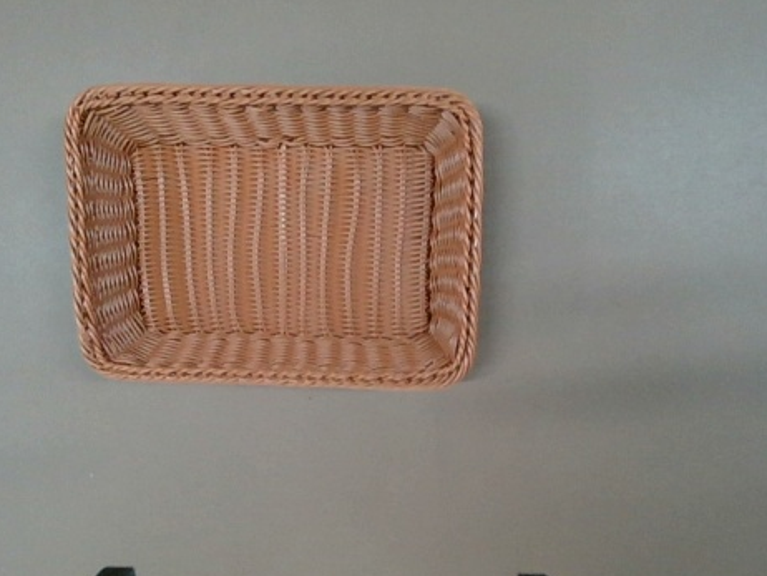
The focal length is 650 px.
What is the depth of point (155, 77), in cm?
57.5
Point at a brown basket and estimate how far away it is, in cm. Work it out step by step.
Location: (271, 234)
Opposite edges: (70, 233), (479, 238)
Apparent size = √((479 - 70)² + (238 - 233)²) = 409 px
Physical size ≈ 34.4 cm
Depth = focal length · physical size / apparent size = 650 · 34.4 / 409 = 54.7 cm
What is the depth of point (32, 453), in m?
0.639
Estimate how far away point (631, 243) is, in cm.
58.3
